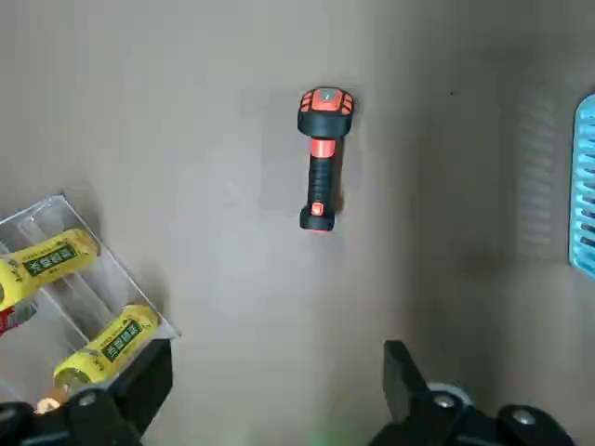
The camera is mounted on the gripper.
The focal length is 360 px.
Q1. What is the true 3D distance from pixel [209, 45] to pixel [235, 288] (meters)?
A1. 0.371

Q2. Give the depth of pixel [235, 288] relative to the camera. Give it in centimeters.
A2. 59.9

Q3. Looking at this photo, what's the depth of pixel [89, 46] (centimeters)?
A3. 52.0

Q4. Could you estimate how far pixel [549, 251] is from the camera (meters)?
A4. 0.550

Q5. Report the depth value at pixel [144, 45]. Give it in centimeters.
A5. 51.5

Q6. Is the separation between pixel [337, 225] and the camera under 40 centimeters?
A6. No

